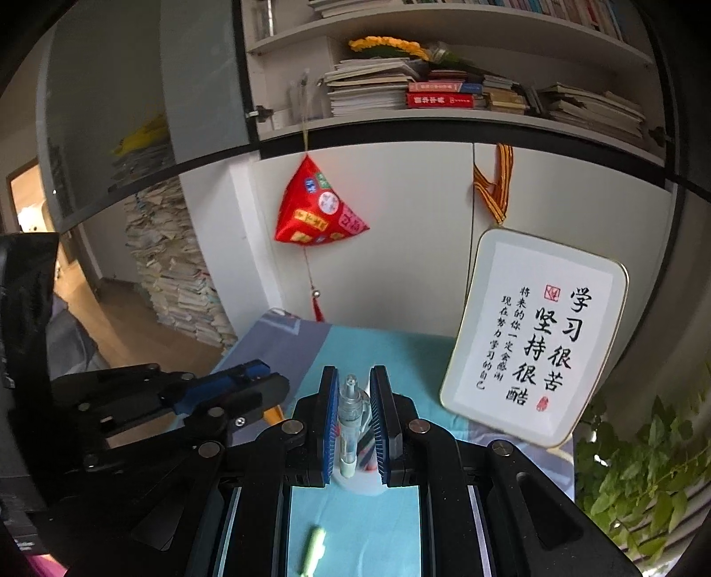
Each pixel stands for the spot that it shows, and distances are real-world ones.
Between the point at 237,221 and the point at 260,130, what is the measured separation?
0.247 metres

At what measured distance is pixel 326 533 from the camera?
8.55 inches

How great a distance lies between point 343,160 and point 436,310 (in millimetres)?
413

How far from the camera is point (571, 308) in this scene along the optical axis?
8.94 inches

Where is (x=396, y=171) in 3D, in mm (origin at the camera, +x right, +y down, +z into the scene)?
(86, -263, 499)

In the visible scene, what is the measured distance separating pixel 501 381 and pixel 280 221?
1.464 feet

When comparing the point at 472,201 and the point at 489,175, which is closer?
the point at 489,175

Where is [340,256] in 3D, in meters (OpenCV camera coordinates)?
(-0.032, -0.115, 0.662)

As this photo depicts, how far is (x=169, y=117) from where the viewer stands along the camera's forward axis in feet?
1.616

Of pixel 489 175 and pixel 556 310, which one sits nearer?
pixel 556 310

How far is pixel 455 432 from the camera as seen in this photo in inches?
11.91

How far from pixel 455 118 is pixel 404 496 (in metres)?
0.605

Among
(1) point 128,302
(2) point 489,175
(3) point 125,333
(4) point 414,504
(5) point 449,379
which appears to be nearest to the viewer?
(4) point 414,504

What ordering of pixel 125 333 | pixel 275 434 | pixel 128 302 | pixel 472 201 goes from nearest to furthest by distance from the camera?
pixel 275 434, pixel 472 201, pixel 125 333, pixel 128 302

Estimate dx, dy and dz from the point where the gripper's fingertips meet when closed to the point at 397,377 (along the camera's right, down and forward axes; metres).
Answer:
(0.064, 0.074, 0.265)

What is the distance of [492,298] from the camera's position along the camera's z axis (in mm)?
283

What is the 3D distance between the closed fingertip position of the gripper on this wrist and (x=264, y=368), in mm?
52

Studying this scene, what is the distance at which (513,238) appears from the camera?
0.259 metres

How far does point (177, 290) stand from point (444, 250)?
4.003 ft

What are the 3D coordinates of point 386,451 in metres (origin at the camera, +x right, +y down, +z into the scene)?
(0.010, 0.044, 0.072)

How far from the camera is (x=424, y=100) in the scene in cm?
40.9

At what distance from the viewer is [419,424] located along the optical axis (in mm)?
79

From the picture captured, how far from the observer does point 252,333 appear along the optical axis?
514mm

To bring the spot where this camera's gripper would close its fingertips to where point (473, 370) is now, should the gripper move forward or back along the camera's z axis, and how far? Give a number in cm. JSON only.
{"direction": "forward", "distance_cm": 17.6}

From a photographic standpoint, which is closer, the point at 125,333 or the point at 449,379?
the point at 449,379

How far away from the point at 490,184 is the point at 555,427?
1.372 ft

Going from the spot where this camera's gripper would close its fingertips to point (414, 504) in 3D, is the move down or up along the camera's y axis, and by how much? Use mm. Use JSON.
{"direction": "down", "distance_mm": 185}
